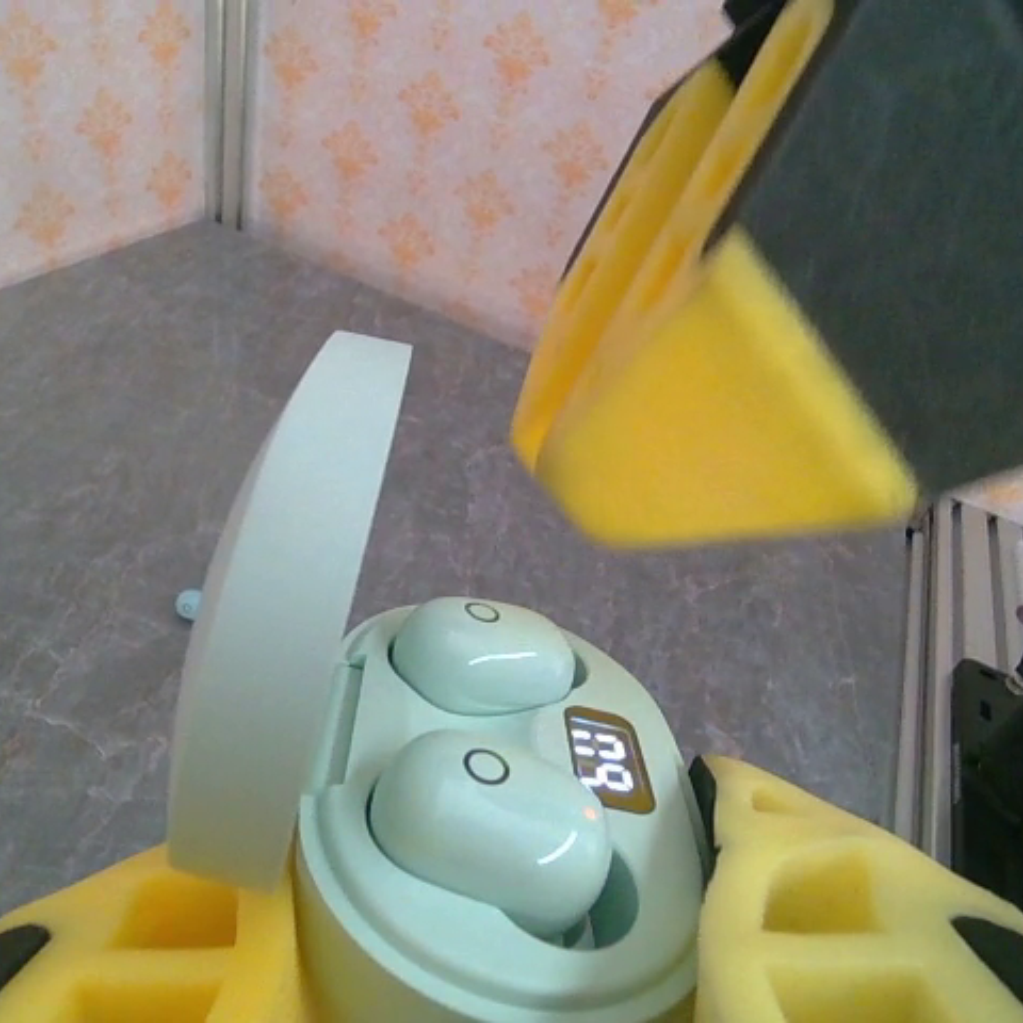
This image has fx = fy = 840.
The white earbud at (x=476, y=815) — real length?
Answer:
It's 0.021m long.
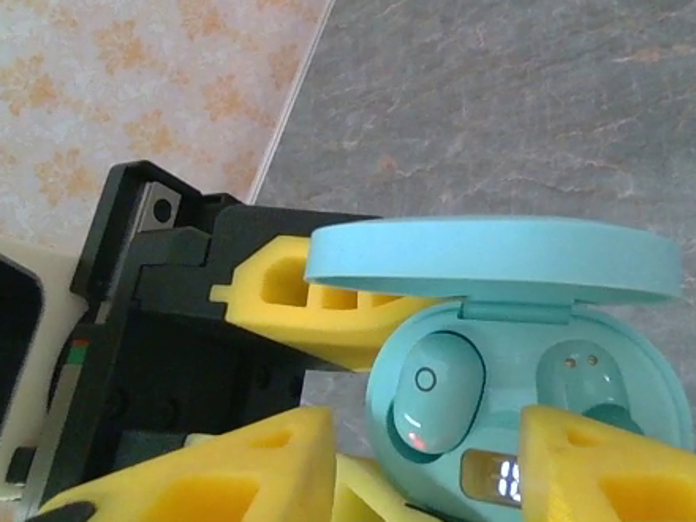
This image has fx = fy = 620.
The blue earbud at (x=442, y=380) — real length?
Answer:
It's 0.022m long.
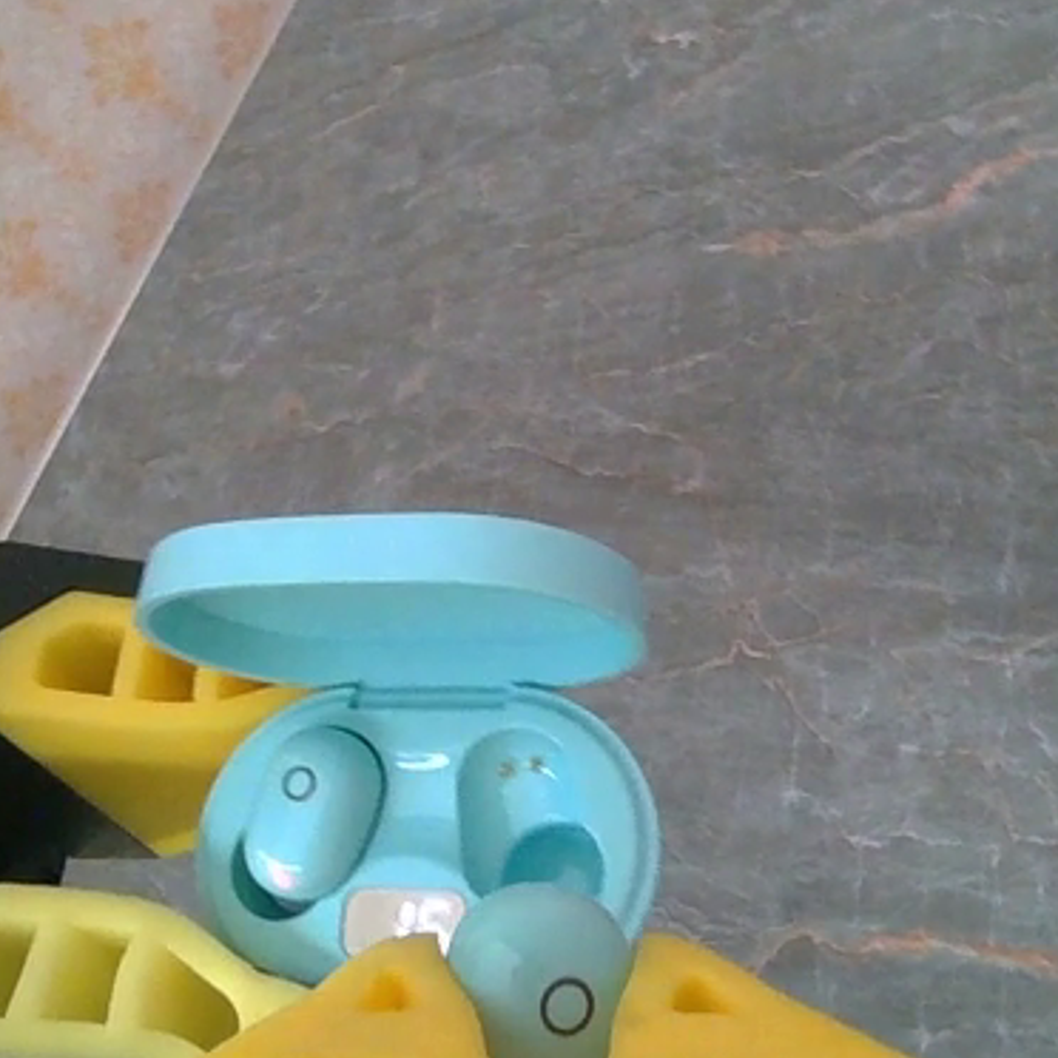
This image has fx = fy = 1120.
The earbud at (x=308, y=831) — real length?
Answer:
It's 0.022m long.
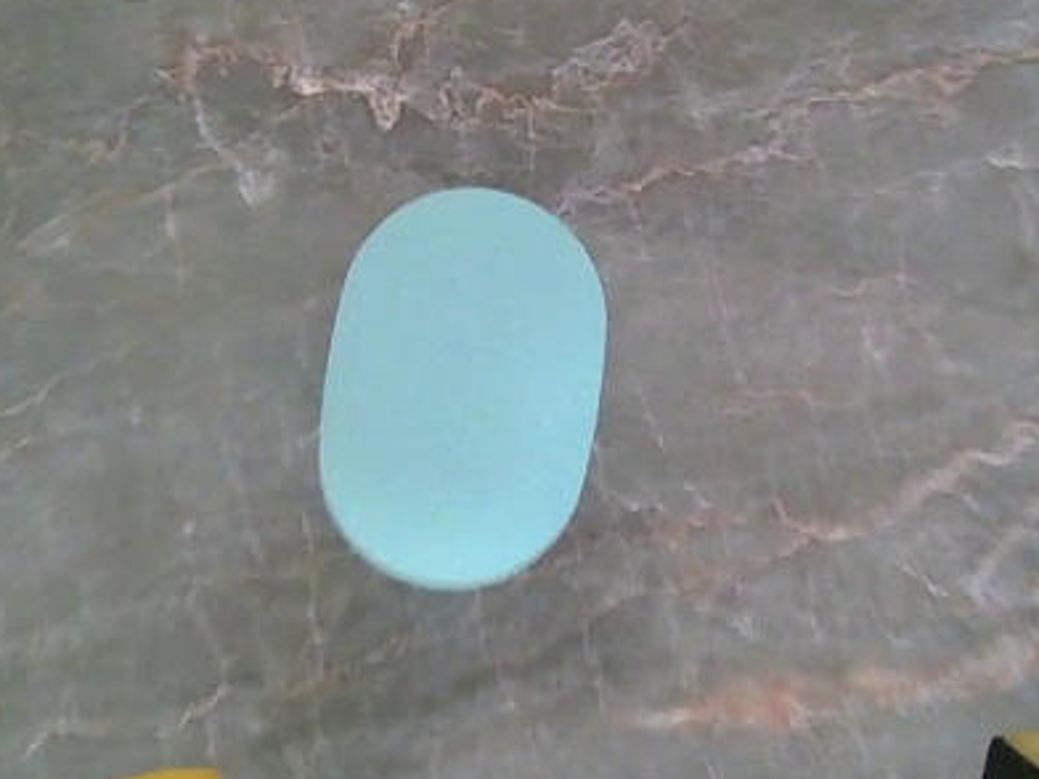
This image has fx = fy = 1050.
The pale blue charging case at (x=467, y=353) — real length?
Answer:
It's 0.058m long.
